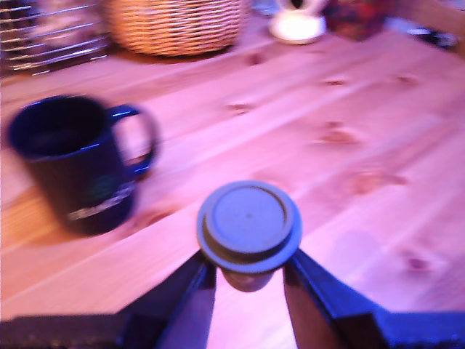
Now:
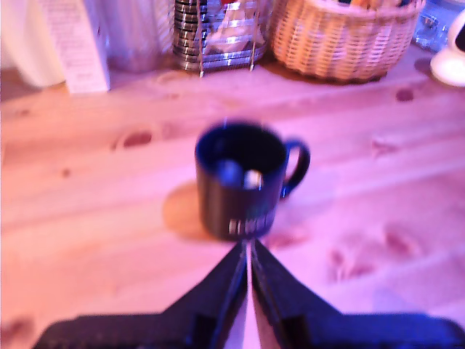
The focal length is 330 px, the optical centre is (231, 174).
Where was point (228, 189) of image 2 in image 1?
[49, 170]
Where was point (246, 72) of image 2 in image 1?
[94, 64]
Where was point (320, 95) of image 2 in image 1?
[175, 73]
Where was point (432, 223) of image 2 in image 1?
[293, 163]
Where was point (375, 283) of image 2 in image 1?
hidden
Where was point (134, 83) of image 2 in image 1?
out of view
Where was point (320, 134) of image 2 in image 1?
[179, 108]
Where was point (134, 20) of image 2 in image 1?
out of view
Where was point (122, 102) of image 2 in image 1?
out of view
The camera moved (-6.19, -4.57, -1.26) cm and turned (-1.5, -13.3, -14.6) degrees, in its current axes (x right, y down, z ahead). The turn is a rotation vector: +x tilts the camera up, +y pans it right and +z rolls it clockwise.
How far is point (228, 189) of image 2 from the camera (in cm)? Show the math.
Same point in image 1: (49, 170)
Lens distortion: small
Corrected for the turn = (49, 170) rotated by (1.5, 13.3, 14.6) degrees = (145, 130)
Shift in x = 145 - 228 = -83 px
Pixels from centre = 145 - 231 = -86 px
Depth = (focal length × move right - pixels from centre × move ahead) / shift = (330 × (-6.19) - (-86) × (-1.26)) / (-83) = (-2042.7 - 108.36) / (-83) = -2151.06 / (-83) = 25.9 cm
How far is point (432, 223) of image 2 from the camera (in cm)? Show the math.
Same point in image 1: (293, 163)
Lens distortion: small
Corrected for the turn = (293, 163) rotated by (1.5, 13.3, 14.6) degrees = (379, 181)
Shift in x = 379 - 432 = -53 px
Pixels from centre = 379 - 231 = 148 px
Depth = (focal length × move right - pixels from centre × move ahead) / shift = (330 × (-6.19) - 148 × (-1.26)) / (-53) = (-2042.7 - (-186.48)) / (-53) = -1856.22 / (-53) = 35.0 cm
